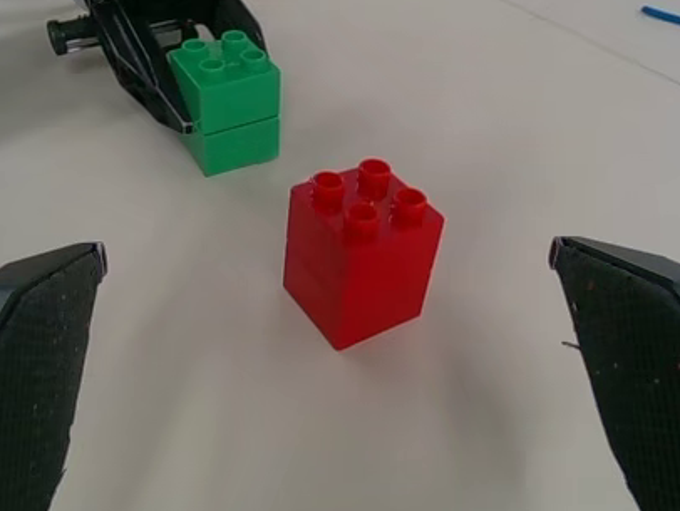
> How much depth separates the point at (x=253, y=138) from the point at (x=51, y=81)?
about 5.0 cm
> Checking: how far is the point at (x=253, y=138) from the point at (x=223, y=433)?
about 12.3 cm
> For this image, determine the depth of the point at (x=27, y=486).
about 7.2 cm
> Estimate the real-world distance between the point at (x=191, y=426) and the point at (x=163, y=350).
about 2.7 cm
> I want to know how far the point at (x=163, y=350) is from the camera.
about 18.6 cm
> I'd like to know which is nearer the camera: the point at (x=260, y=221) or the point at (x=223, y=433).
the point at (x=223, y=433)
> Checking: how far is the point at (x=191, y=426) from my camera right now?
about 16.8 cm
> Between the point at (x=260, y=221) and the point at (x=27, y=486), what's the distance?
about 16.6 cm
